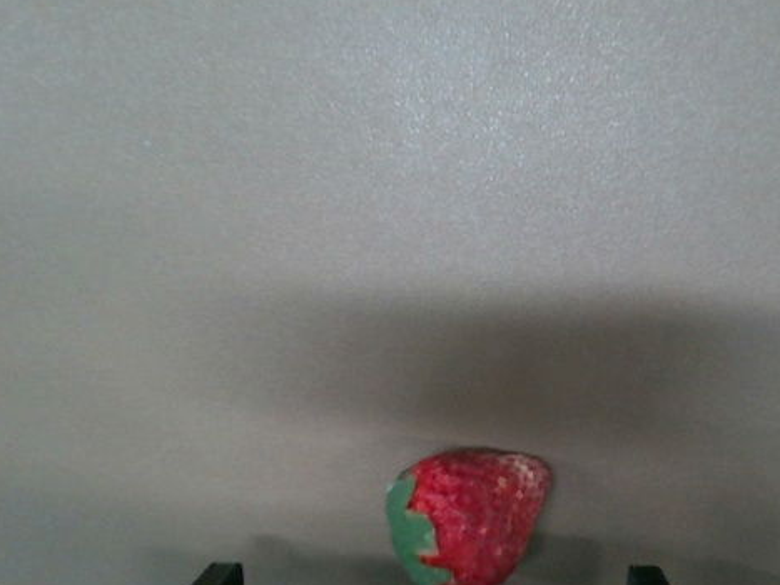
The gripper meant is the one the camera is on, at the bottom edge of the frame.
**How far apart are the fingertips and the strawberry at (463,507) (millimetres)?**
42 mm

